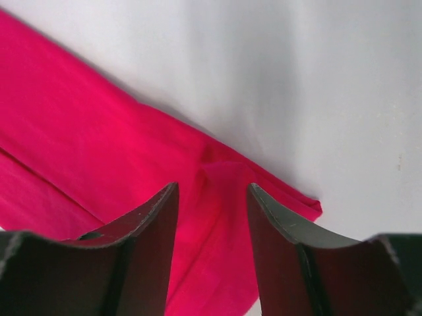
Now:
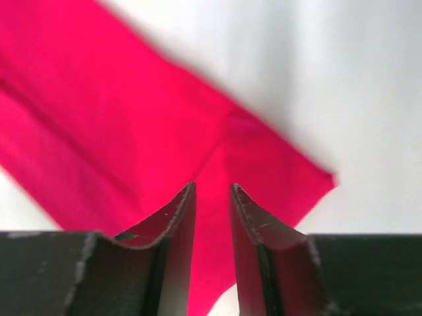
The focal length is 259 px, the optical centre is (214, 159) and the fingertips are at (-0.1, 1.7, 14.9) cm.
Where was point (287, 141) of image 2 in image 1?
[269, 171]
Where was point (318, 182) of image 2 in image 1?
[303, 210]
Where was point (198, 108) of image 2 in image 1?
[174, 146]
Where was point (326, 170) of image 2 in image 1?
[310, 197]
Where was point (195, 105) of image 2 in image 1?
[170, 144]
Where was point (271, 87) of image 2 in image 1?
[242, 122]
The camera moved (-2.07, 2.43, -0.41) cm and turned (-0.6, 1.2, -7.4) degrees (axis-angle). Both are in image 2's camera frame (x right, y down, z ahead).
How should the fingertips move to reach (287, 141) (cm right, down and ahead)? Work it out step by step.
Match in image 1: (269, 171)
Lens distortion: small
Corrected for the turn = (269, 171) rotated by (0.6, -1.2, 7.4) degrees = (262, 175)
Disparity in y = 175 − 141 = 34 px
Pixels from centre = 175 − 159 = 16 px
Depth = (focal length × move down − pixels from centre × move ahead) ÷ disparity = (259 × 2.43 − 16 × (-0.41)) ÷ 34 = (629.37 − (-6.56)) ÷ 34 = 635.93 ÷ 34 = 18.7 cm
Right of the camera = (x − centre x) × depth ÷ focal length = (287 − 214) × 18.7 ÷ 259 = 5.3 cm
Down from the camera = (y − centre y) × depth ÷ focal length = (141 − 159) × 18.7 ÷ 259 = -1.3 cm
From the fingertips = (right, down, depth) − fingertips = (5.3, -1.3, 18.7) − (-0.1, 1.7, 14.9) = (5.4, -3.0, 3.8) cm
Would closing now pinch that exact spot? no
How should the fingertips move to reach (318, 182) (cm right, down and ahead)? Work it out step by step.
Match in image 1: (303, 210)
Lens distortion: small
Corrected for the turn = (303, 210) rotated by (0.6, -1.2, 7.4) degrees = (290, 217)
Disparity in y = 217 − 182 = 35 px
Pixels from centre = 217 − 159 = 58 px
Depth = (focal length × move down − pixels from centre × move ahead) ÷ disparity = (259 × 2.43 − 58 × (-0.41)) ÷ 35 = (629.37 − (-23.78)) ÷ 35 = 653.15 ÷ 35 = 18.7 cm
Right of the camera = (x − centre x) × depth ÷ focal length = (318 − 214) × 18.7 ÷ 259 = 7.5 cm
Down from the camera = (y − centre y) × depth ÷ focal length = (182 − 159) × 18.7 ÷ 259 = 1.7 cm
From the fingertips = (right, down, depth) − fingertips = (7.5, 1.7, 18.7) − (-0.1, 1.7, 14.9) = (7.6, 0.0, 3.8) cm
Would closing now pinch that exact spot? no
